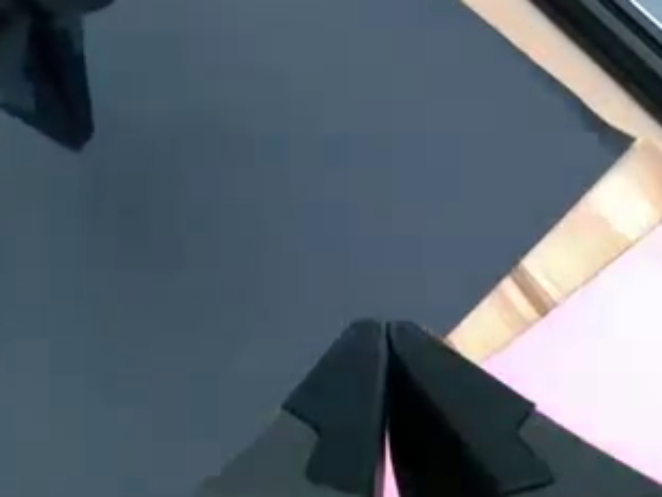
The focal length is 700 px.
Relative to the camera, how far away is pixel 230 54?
307 mm

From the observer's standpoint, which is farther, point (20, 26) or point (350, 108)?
point (350, 108)

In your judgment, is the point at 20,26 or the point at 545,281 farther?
the point at 545,281

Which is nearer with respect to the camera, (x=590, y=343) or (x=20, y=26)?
(x=20, y=26)

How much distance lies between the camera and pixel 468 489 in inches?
2.65

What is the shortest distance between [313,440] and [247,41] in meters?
0.270

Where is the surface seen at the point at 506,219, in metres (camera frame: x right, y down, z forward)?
(0.071, -0.012, 0.284)

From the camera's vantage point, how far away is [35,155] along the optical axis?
0.282 meters

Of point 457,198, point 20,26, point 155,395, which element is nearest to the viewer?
point 20,26

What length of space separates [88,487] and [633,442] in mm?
193

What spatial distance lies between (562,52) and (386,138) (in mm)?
95

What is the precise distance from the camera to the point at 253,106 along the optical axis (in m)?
0.297

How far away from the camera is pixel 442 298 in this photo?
26.9cm

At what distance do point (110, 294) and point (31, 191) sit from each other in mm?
56

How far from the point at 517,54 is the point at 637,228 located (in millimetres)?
95

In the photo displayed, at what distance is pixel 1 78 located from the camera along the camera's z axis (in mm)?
218

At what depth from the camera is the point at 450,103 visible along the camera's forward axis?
304 millimetres

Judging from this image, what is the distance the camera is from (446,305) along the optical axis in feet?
0.881

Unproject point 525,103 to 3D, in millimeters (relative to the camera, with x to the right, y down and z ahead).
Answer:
(86, -64, 306)

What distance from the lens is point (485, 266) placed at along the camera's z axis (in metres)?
0.275

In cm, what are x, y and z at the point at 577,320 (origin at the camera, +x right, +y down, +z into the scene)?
(9.5, 2.8, 26.9)

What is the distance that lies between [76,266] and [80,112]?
0.058 metres

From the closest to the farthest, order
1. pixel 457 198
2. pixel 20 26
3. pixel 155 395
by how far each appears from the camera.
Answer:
pixel 20 26, pixel 155 395, pixel 457 198
